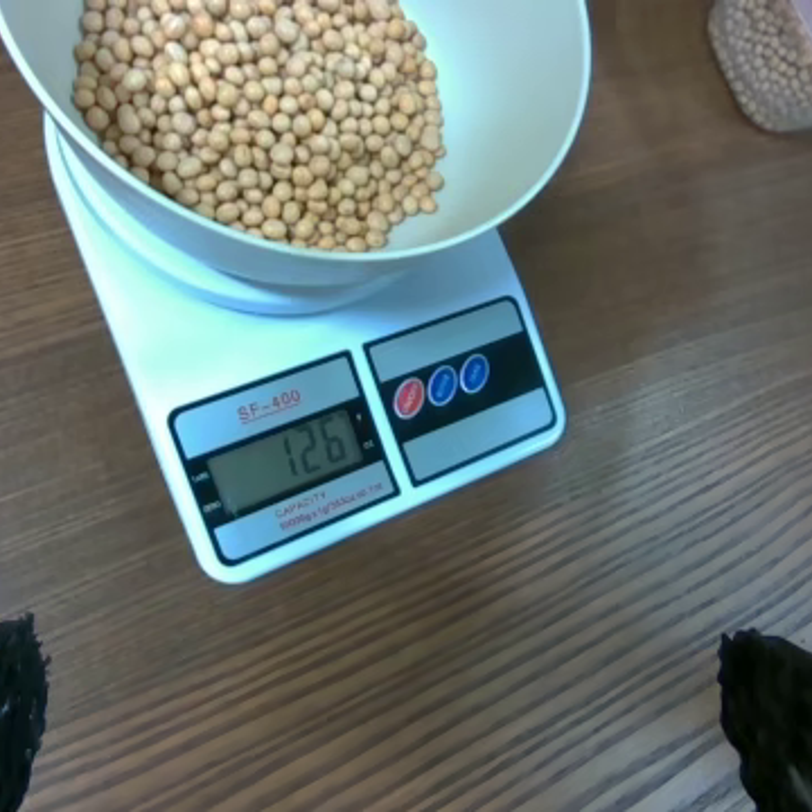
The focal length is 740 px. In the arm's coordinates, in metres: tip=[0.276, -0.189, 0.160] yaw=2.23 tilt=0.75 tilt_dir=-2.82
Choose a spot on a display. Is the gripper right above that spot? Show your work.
Display: pixel (287, 461)
Spot straight below the gripper: (254, 615)
Offset right in the image ~ 0.007 m
Offset up in the image ~ 0.051 m
Image right, in the arm's axes = (cos(yaw), sin(yaw)) = (cos(2.23), sin(2.23)) = (-0.612, 0.790)
Image up, in the arm's axes = (-sin(yaw), cos(yaw)) = (-0.790, -0.612)
Move = offset right * image right + offset up * image up = 0.007 * (-0.612, 0.790) + 0.051 * (-0.790, -0.612) = (-0.045, -0.026) m
New position = tip + move = (0.276, -0.189) + (-0.045, -0.026) = (0.231, -0.215) m
Length of the move = sqrt((-0.045)**2 + (-0.026)**2) = 0.052 m
Lined up (within 0.02 m)? 0.052 >= 0.02, so no
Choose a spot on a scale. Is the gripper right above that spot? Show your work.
Scale: pixel (341, 398)
Spot straight below the gripper: (254, 615)
Offset right in the image ~ 0.025 m
Offset up in the image ~ 0.075 m
Image right, in the arm's axes = (cos(yaw), sin(yaw)) = (cos(2.23), sin(2.23)) = (-0.612, 0.790)
Image up, in the arm's axes = (-sin(yaw), cos(yaw)) = (-0.790, -0.612)
Move = offset right * image right + offset up * image up = 0.025 * (-0.612, 0.790) + 0.075 * (-0.790, -0.612) = (-0.075, -0.026) m
New position = tip + move = (0.276, -0.189) + (-0.075, -0.026) = (0.201, -0.215) m
Length of the move = sqrt((-0.075)**2 + (-0.026)**2) = 0.079 m
Lined up (within 0.02 m)? 0.079 >= 0.02, so no
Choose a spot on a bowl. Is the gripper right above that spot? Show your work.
Bowl: pixel (506, 53)
Spot straight below the gripper: (254, 615)
Offset right in the image ~ 0.067 m
Offset up in the image ~ 0.188 m
Image right, in the arm's axes = (cos(yaw), sin(yaw)) = (cos(2.23), sin(2.23)) = (-0.612, 0.790)
Image up, in the arm's axes = (-sin(yaw), cos(yaw)) = (-0.790, -0.612)
Move = offset right * image right + offset up * image up = 0.067 * (-0.612, 0.790) + 0.188 * (-0.790, -0.612) = (-0.190, -0.062) m
New position = tip + move = (0.276, -0.189) + (-0.190, -0.062) = (0.086, -0.251) m
Length of the move = sqrt((-0.190)**2 + (-0.062)**2) = 0.200 m
Lined up (within 0.02 m)? 0.200 >= 0.02, so no
